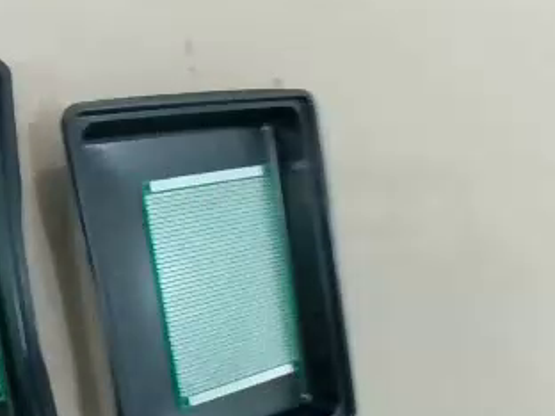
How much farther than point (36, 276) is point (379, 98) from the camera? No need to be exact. ~136 millimeters
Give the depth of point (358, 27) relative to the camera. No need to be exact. ~413 millimeters
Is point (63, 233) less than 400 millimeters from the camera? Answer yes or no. Yes
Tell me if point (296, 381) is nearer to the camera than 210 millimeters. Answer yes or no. No
